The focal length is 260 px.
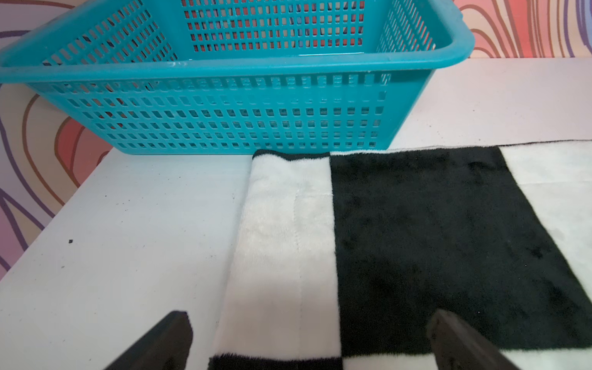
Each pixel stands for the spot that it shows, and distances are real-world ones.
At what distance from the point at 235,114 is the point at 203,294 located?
129 mm

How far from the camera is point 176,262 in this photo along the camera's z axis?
198 mm

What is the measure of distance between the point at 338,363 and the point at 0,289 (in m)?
0.250

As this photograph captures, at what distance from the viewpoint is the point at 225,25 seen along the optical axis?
0.378 metres

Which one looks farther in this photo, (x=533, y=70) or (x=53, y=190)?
(x=533, y=70)

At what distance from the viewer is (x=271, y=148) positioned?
25.1 centimetres

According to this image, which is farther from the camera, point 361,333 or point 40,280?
point 40,280

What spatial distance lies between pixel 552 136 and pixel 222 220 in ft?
1.041

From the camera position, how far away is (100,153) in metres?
0.310

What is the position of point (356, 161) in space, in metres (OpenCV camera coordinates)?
(0.056, -0.021, 0.236)

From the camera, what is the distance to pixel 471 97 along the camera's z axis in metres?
0.294

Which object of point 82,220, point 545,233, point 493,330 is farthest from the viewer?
point 82,220

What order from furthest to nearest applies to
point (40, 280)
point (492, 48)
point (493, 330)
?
point (492, 48) → point (40, 280) → point (493, 330)

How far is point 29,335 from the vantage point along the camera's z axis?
0.584 ft

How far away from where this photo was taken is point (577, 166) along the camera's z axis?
0.211 m

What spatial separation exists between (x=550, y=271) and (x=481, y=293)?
5.0cm

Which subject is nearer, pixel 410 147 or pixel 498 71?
pixel 410 147

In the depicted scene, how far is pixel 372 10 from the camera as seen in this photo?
341mm

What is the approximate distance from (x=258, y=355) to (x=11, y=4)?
1.120 ft

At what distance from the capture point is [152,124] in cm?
23.5

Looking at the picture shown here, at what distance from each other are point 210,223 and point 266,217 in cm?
4.6

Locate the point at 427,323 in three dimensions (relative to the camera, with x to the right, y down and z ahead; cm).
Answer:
(7.8, 7.7, 15.2)

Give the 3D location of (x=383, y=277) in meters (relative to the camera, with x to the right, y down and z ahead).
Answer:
(0.059, 0.057, 0.170)
